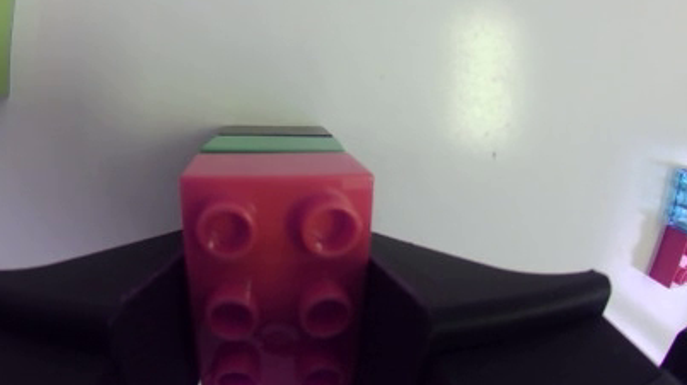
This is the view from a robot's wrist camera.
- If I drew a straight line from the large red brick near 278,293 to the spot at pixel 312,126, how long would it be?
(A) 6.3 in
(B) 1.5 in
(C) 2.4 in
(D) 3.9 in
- C
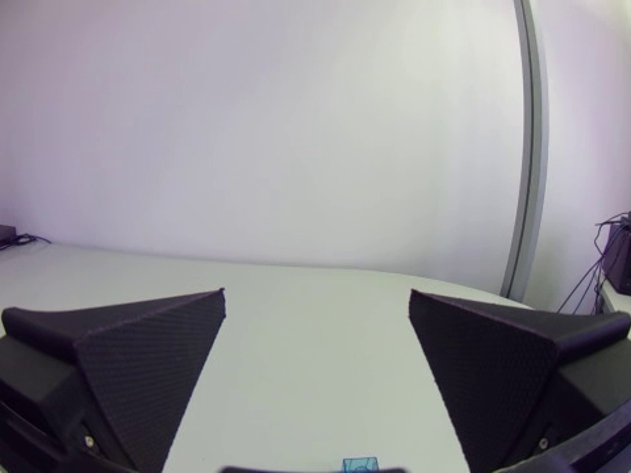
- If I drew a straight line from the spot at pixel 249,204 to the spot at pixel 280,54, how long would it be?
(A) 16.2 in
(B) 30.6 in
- A
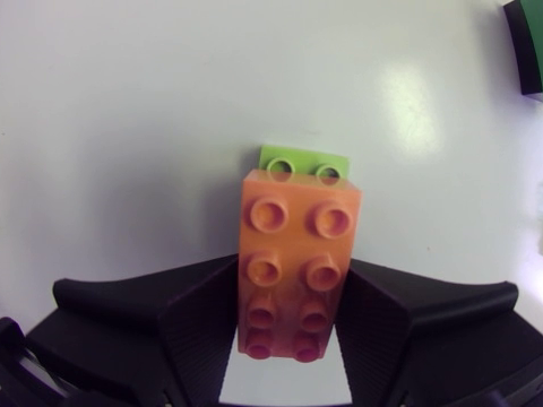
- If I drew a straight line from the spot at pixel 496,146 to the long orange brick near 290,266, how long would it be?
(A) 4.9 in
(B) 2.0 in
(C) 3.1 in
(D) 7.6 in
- A
